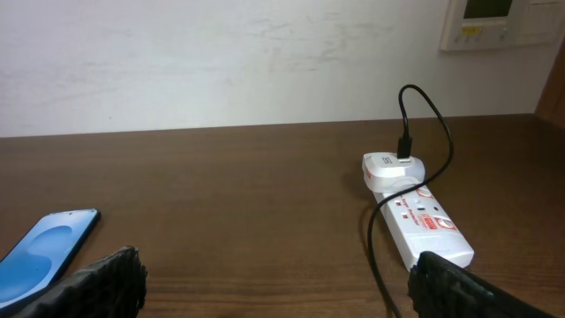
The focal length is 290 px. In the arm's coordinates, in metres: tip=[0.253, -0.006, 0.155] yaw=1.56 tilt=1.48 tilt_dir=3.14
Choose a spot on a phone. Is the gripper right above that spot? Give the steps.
Phone: at (33, 265)
Where the gripper would land: below the image
Error right in the image ~ -0.274 m
Error up in the image ~ 0.140 m
Image right, in the arm's axes = (cos(yaw), sin(yaw)) = (cos(1.56), sin(1.56)) = (0.011, 1.000)
Image up, in the arm's axes = (-sin(yaw), cos(yaw)) = (-1.000, 0.011)
Move = error right * image right + error up * image up = -0.274 * (0.011, 1.000) + 0.140 * (-1.000, 0.011) = (-0.143, -0.272) m
New position = tip + move = (0.253, -0.006) + (-0.143, -0.272) = (0.110, -0.278) m
Length of the move = sqrt((-0.143)**2 + (-0.272)**2) = 0.307 m
Lined up (within 0.02 m)? 0.307 >= 0.02, so no
